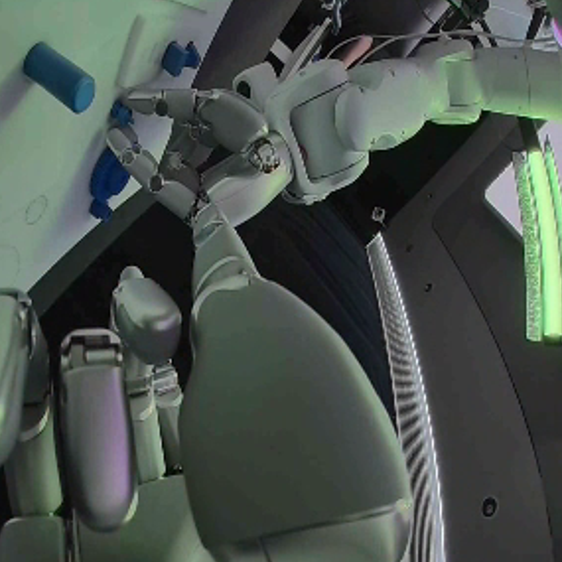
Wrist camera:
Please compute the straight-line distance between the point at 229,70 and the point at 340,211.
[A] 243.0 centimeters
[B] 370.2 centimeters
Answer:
A
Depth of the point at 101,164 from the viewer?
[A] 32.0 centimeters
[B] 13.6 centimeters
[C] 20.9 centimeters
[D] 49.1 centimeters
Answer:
C
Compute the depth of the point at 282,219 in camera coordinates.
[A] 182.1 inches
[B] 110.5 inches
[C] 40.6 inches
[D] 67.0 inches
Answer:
D
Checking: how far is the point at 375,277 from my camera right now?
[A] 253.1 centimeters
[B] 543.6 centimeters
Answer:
A
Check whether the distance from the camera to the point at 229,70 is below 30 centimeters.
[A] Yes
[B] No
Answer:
B
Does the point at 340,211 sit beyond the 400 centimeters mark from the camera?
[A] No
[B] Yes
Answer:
A
